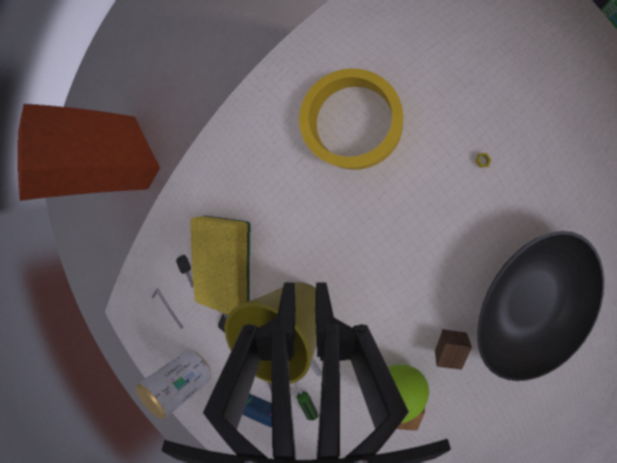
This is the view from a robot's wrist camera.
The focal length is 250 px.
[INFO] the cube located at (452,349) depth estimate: 19.7 centimetres.
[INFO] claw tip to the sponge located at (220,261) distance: 15.4 centimetres.
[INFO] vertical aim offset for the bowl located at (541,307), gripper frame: Down: 4.3 centimetres.
